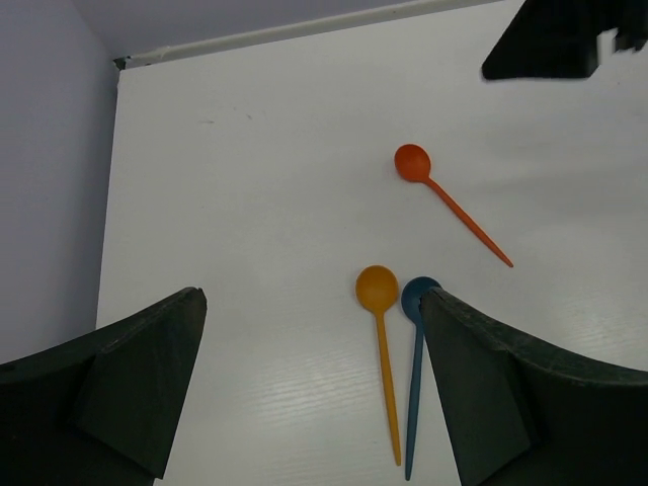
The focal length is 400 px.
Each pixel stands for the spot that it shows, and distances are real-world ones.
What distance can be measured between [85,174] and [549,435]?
552 millimetres

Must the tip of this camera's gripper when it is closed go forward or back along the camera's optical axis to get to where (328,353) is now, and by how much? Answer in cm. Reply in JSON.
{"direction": "forward", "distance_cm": 22.6}

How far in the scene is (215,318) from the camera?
0.40m

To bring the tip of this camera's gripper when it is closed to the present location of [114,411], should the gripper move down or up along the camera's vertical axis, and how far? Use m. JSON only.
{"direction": "down", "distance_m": 0.020}

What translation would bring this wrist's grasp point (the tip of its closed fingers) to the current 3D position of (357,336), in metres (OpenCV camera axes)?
(0.036, 0.068, 0.230)

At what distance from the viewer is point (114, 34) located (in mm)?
572

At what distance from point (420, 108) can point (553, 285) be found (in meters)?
0.26

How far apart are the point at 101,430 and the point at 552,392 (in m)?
0.09

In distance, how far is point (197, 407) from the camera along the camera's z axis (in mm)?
365

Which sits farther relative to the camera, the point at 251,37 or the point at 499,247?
the point at 251,37

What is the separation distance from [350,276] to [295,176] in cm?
14.1

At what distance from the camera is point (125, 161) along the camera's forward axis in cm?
49.5

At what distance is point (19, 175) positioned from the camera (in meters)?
0.38

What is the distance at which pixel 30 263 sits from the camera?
0.38 metres

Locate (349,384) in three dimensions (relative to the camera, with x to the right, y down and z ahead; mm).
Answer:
(21, 124, 362)

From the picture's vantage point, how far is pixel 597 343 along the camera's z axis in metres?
0.36

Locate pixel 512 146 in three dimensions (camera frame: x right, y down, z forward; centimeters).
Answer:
(21.6, -11.9, 45.7)

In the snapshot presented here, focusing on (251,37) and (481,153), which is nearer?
(481,153)

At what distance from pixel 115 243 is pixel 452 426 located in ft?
1.42

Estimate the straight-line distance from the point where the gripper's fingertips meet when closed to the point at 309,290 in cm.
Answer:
25.5

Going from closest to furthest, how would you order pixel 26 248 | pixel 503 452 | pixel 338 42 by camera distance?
pixel 503 452 → pixel 26 248 → pixel 338 42

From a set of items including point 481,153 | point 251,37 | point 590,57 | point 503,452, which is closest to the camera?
point 503,452

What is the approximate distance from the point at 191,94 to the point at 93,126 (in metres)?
0.14

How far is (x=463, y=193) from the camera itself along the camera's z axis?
17.14 inches

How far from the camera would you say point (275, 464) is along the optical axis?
33.9 cm

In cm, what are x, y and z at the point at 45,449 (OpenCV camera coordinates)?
(-4.8, 3.4, 6.7)
